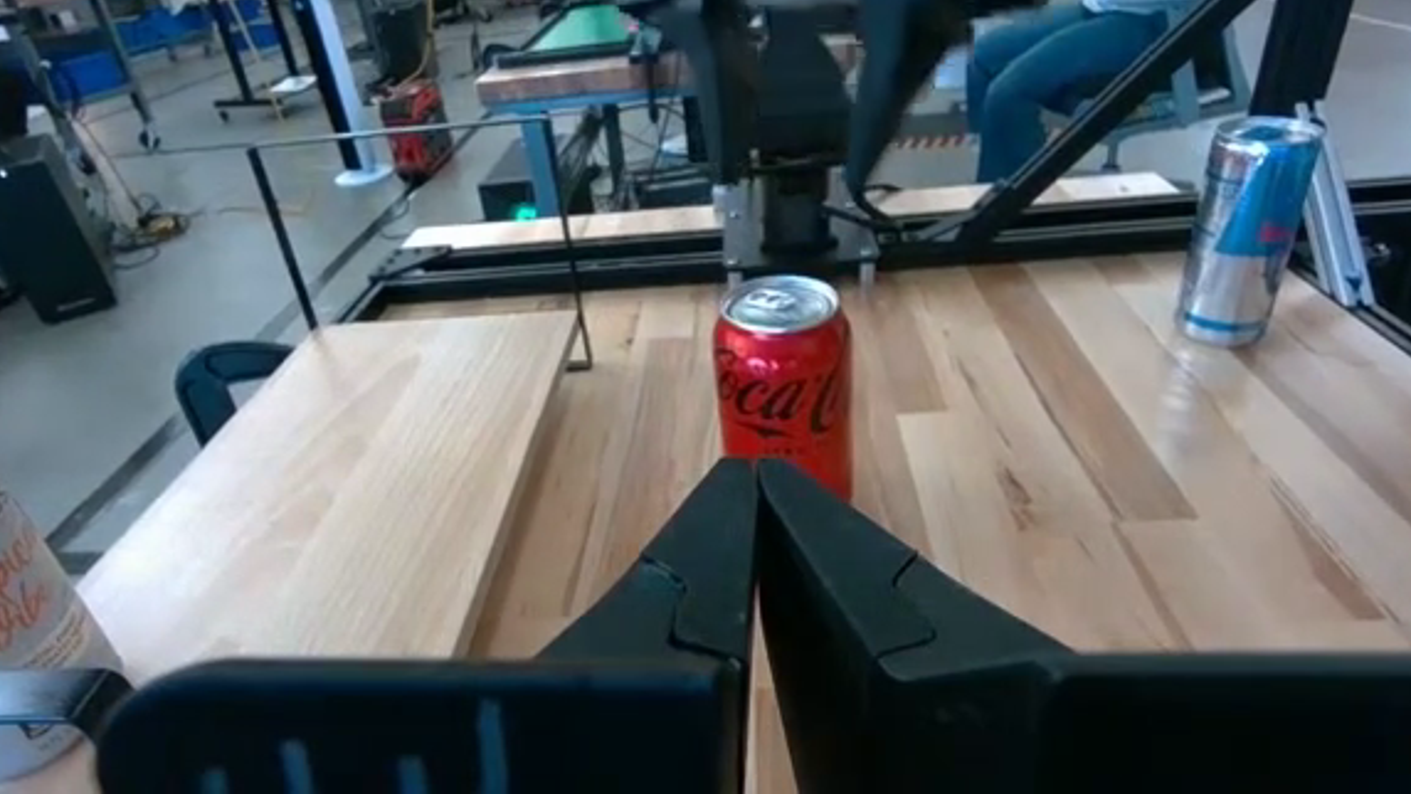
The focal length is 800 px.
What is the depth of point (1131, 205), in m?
0.68
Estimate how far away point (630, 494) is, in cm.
45.6
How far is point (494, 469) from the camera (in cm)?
41.5
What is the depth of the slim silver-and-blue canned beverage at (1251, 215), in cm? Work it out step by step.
Real size: about 13.8 cm
Edge pixels: (1225, 344), (1272, 119)
Apparent size = sqrt((1272 - 1225)^2 + (344 - 119)^2) = 230 px
Depth = focal length * real size / apparent size = 800 * 13.8 / 230 = 48.0 cm
